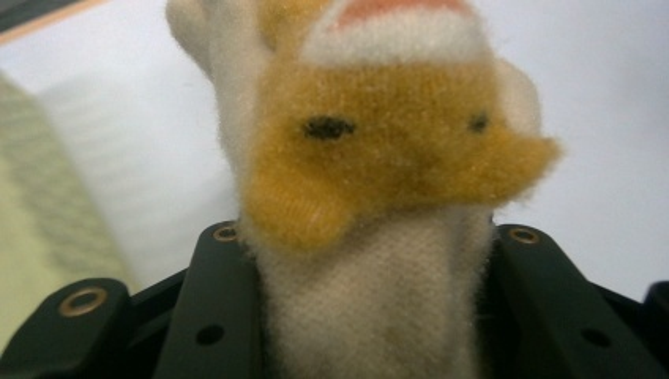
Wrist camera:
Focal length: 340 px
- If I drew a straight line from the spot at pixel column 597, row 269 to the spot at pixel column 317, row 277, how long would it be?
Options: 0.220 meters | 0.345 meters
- 0.220 meters
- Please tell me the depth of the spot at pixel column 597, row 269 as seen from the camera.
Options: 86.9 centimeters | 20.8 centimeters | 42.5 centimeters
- 20.8 centimeters
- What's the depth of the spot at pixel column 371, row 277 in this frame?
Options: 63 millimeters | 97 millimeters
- 63 millimeters
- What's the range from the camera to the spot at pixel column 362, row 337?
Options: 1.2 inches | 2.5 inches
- 2.5 inches
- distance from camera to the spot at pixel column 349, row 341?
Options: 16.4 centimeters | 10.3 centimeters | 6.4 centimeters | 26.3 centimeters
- 6.4 centimeters
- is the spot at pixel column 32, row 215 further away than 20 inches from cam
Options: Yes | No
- No
